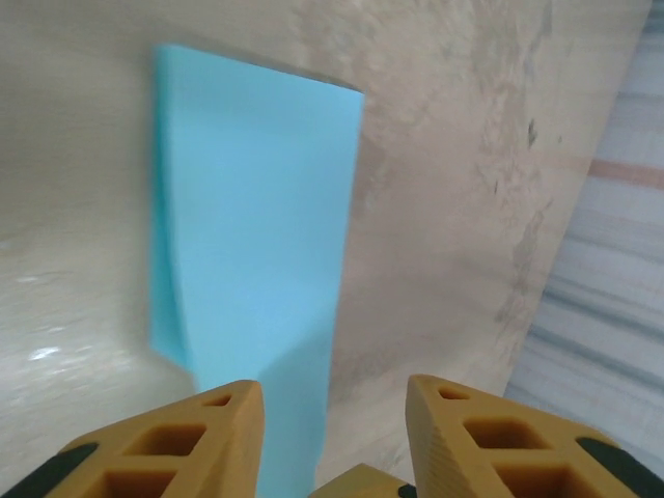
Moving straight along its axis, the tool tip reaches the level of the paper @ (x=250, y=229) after 7.6cm.
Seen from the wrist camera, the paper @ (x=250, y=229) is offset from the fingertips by 3.2cm left.
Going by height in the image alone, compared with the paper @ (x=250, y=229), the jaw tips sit lower.
